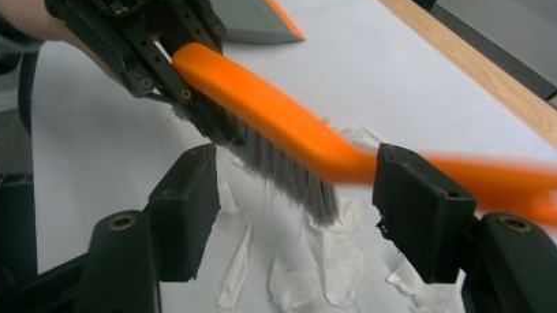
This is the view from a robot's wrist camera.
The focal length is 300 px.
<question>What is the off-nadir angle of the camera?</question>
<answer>Approx. 34°.</answer>
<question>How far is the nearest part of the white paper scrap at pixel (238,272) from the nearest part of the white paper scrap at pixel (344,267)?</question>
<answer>Approx. 0.06 m.</answer>
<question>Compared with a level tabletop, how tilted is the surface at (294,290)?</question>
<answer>Approx. 1°.</answer>
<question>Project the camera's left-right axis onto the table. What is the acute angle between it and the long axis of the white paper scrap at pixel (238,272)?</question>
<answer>Approx. 72°.</answer>
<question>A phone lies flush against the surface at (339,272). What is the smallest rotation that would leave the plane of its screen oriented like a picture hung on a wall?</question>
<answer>Approx. 87°.</answer>
